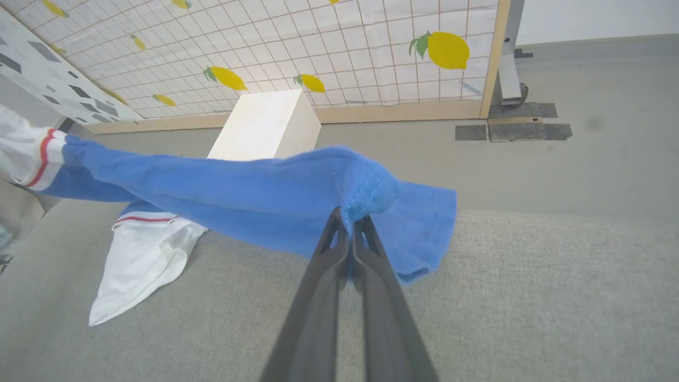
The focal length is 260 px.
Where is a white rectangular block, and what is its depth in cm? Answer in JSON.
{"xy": [265, 124], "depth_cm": 70.0}
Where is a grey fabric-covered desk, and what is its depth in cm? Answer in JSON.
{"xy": [530, 297], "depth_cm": 17.2}
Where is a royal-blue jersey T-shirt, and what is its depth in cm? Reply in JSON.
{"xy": [239, 191], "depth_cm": 15.8}
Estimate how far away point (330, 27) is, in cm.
55.4
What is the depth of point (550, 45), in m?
0.64
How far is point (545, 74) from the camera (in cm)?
65.5
